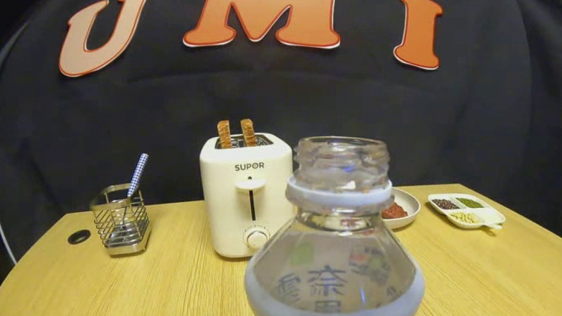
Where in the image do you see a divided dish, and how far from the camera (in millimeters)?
(467, 210), 480 millimeters

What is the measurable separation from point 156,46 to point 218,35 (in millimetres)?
143

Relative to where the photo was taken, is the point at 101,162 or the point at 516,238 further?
the point at 101,162

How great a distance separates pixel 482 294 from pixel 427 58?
2.358 feet

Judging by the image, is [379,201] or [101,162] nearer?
[379,201]

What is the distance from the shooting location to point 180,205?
53.3cm

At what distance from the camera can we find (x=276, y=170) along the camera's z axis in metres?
0.334

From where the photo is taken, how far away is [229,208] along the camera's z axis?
0.333 meters

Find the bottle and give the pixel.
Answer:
(332,299)

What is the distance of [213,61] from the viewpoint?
557 mm

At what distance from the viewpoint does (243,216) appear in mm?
338

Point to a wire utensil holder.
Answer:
(121, 219)

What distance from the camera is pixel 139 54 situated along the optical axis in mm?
520

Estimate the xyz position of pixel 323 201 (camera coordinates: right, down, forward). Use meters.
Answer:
(0.012, 0.014, 0.074)

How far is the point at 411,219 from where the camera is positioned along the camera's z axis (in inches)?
17.29

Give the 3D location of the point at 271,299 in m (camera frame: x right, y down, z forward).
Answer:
(-0.004, 0.047, 0.070)

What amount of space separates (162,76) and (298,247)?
23.44 inches

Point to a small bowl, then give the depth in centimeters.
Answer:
[406, 204], 50.7 centimeters

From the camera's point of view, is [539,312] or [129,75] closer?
[539,312]

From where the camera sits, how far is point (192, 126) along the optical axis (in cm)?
57.9

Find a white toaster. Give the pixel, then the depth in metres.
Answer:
(247, 196), 0.330 metres

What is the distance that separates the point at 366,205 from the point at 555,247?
60.8 cm
